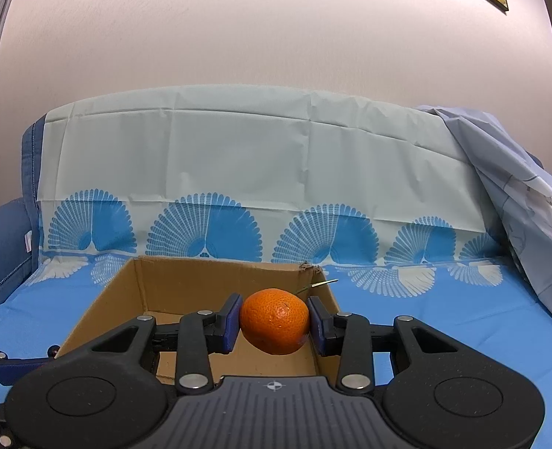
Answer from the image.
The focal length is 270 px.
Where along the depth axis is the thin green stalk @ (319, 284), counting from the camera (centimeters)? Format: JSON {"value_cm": 37.8}
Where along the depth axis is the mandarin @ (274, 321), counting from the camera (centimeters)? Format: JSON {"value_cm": 10.5}
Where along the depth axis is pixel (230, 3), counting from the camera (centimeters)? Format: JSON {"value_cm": 64.1}
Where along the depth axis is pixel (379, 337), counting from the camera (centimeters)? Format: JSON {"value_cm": 8.5}
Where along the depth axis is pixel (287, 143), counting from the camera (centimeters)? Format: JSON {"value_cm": 63.0}
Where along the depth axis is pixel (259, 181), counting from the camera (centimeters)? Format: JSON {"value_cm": 63.1}
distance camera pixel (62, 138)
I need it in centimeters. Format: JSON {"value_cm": 53.8}
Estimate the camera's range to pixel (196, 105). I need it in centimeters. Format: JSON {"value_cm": 58.9}
